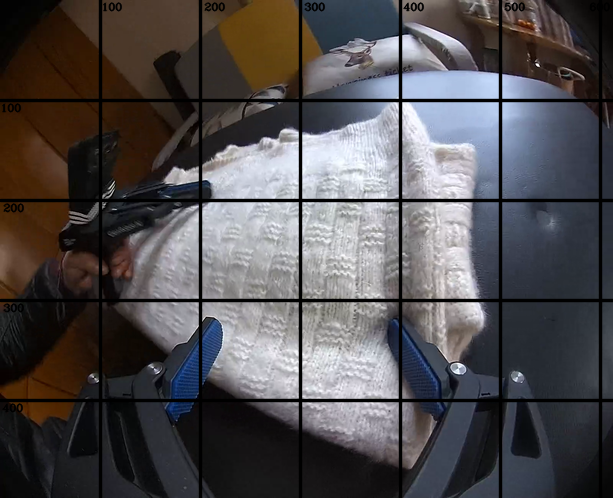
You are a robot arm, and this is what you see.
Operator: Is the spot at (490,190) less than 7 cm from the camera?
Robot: No.
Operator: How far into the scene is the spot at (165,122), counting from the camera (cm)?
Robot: 138.7 cm.
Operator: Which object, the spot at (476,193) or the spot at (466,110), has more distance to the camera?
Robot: The spot at (466,110).
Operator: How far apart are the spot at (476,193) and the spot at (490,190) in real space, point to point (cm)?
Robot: 1.5 cm.
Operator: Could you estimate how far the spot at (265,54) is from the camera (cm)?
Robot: 73.6 cm.
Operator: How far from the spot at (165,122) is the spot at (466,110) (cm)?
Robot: 192.5 cm.
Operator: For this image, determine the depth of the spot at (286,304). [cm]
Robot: 13.8 cm.
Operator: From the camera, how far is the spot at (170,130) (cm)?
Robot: 144.0 cm.
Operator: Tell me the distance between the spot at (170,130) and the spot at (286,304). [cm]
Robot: 192.3 cm.
